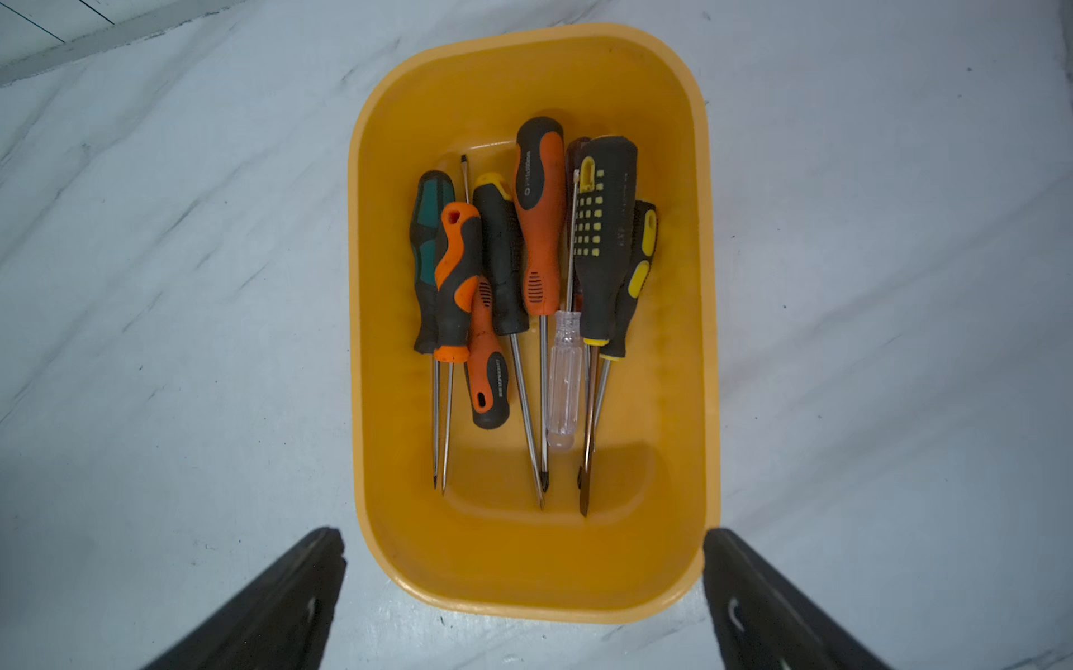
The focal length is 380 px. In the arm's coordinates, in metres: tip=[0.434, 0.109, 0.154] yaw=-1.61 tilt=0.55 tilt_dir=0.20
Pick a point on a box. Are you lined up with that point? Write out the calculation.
Box: at (528, 585)
Going straight down, the gripper lands at: (555, 444)
Error right in the image ≈ -0.010 m
Error up in the image ≈ -0.055 m
Image right, in the arm's axes = (cos(yaw), sin(yaw)) = (cos(-1.61), sin(-1.61)) = (-0.039, -0.999)
Image up, in the arm's axes = (-sin(yaw), cos(yaw)) = (0.999, -0.039)
Move = error right · image right + error up · image up = -0.010 · (-0.039, -0.999) + (-0.055) · (0.999, -0.039) = (-0.055, 0.012) m
Target = tip + move = (0.434, 0.109) + (-0.055, 0.012) = (0.379, 0.121) m
Length of the move = √((-0.055)² + 0.012²) = 0.056 m
Lined up (within 0.02 m)? 0.056 ≥ 0.02, so no
